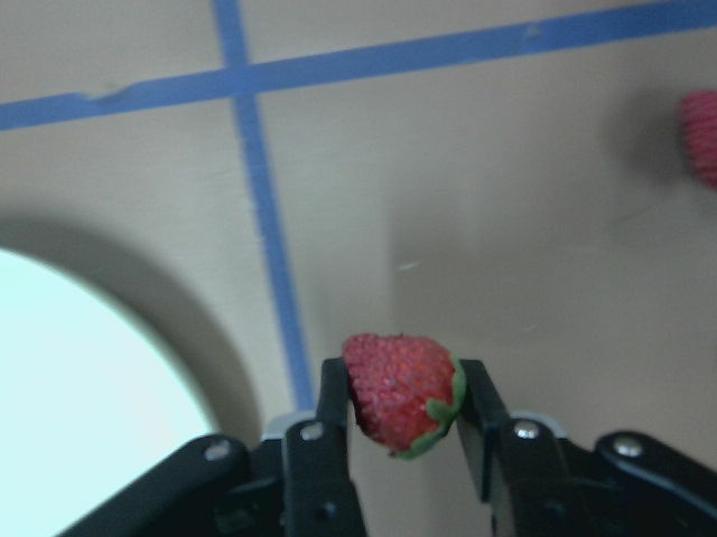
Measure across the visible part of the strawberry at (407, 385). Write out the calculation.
True size ≈ 3.3 cm
Edge pixels: (397, 335), (422, 453)
Size in pixels = √((422 - 397)² + (453 - 335)²) = 121 px
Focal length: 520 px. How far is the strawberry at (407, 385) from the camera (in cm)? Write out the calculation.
Distance = focal length × true size / size in pixels = 520 × 3.3 / 121 = 14.2 cm
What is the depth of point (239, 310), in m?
0.196
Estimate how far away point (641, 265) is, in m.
0.179
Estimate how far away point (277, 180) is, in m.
0.183
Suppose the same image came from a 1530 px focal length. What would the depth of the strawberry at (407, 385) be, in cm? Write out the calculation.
Distance = focal length × true size / size in pixels = 1530 × 3.3 / 121 = 41.7 cm
